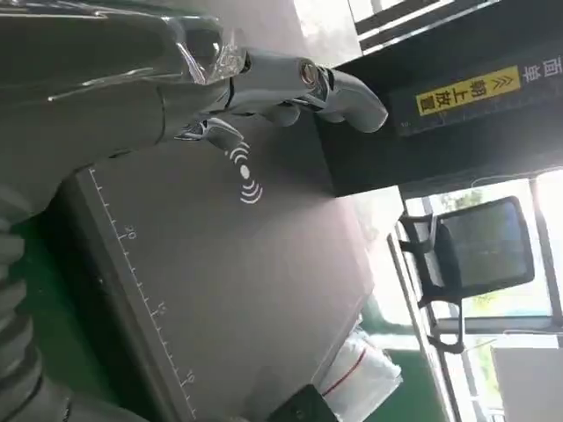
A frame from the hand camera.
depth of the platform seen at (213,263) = 30 cm
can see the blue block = No
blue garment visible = No
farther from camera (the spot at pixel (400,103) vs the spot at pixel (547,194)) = The spot at pixel (547,194)
